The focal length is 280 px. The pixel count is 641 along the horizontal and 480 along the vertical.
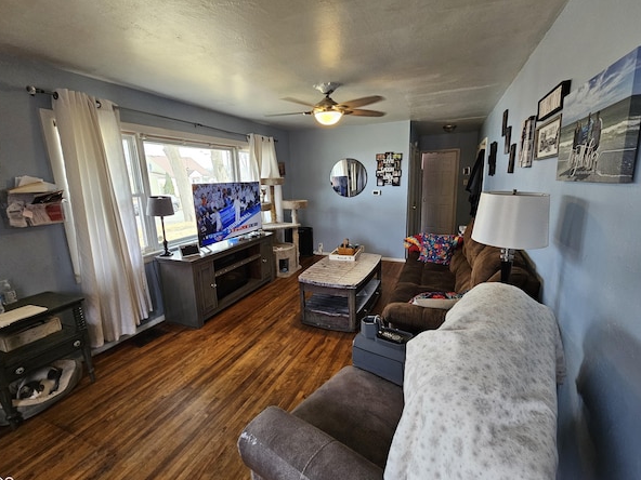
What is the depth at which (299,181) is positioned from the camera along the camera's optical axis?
545cm

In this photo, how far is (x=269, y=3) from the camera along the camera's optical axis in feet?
4.57

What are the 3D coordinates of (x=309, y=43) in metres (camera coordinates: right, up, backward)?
(-0.07, 1.26, -1.81)

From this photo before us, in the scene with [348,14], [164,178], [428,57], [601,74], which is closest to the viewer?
[601,74]

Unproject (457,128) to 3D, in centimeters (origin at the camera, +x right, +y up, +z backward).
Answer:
(255, 208, -514)

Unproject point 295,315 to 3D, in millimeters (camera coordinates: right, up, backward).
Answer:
(-272, -825, -3128)

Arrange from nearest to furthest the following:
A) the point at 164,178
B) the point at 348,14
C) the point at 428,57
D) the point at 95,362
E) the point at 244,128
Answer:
1. the point at 348,14
2. the point at 428,57
3. the point at 95,362
4. the point at 164,178
5. the point at 244,128

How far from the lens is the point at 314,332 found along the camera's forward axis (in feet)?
9.10

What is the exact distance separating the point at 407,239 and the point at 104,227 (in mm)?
3242

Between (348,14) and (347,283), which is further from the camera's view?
(347,283)

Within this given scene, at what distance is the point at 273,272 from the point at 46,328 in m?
2.51

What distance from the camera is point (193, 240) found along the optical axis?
11.7ft

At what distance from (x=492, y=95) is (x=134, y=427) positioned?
14.0 feet

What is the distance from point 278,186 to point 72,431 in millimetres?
3804

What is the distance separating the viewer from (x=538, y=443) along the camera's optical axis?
560mm

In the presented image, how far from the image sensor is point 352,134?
4831 mm

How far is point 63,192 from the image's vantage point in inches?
89.0

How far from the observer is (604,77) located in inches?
36.3

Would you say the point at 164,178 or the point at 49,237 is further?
the point at 164,178

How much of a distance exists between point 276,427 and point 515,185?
2.52 meters

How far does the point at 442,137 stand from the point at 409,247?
11.4 feet

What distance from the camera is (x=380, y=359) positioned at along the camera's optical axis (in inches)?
58.0

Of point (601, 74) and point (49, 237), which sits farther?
point (49, 237)
